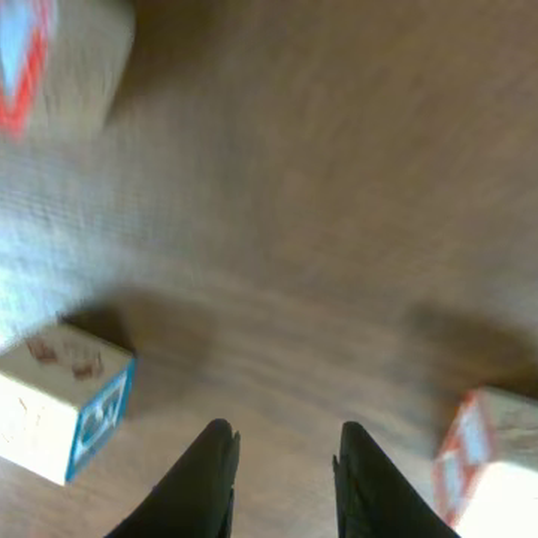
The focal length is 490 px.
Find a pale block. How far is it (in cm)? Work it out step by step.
Location: (53, 387)
Endpoints: (18, 464), (81, 331)
Size in the image = sqrt((81 - 18)**2 + (464 - 331)**2) = 147 px
Physical size ~ 4.1 cm
Depth = focal length * physical size / size in the image = 490 * 4.1 / 147 = 13.7 cm
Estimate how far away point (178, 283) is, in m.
0.143
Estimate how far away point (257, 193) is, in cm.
12.9
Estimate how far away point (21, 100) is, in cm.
10.1
